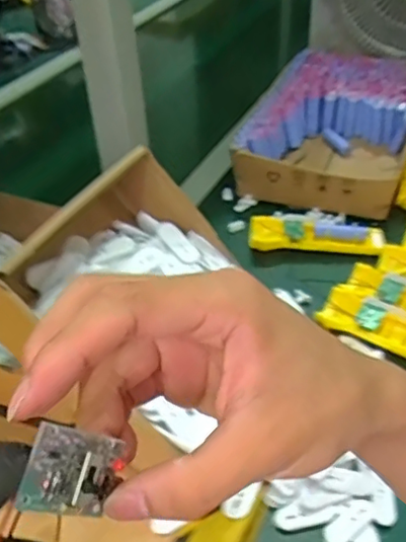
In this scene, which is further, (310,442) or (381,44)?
(381,44)

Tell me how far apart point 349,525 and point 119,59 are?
46.5 cm

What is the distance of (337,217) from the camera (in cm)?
79.3

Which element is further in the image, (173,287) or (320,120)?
(320,120)

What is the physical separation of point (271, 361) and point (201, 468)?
4.3 centimetres

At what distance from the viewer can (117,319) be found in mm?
191

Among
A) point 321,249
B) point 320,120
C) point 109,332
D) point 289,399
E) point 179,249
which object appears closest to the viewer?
point 109,332

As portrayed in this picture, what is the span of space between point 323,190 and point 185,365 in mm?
589

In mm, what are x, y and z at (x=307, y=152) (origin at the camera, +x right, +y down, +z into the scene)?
(163, -182, 948)

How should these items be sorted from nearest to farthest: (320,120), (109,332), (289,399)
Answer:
(109,332)
(289,399)
(320,120)

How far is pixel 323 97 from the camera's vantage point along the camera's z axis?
94.6 centimetres

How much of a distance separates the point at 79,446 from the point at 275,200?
0.659 metres

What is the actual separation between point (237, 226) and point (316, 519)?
40.1 centimetres

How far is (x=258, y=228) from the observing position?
29.31 inches

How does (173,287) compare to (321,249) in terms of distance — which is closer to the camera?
(173,287)

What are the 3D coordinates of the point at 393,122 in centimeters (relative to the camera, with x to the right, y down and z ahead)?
(28.9, -22.4, 91.6)

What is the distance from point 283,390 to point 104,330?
0.215 ft

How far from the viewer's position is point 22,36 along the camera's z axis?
1347 mm

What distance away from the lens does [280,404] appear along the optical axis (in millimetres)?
209

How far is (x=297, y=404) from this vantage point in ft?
0.690

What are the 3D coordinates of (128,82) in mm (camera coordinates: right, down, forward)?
(-71, -183, 620)

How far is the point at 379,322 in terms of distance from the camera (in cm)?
61.4

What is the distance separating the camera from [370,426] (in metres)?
0.231
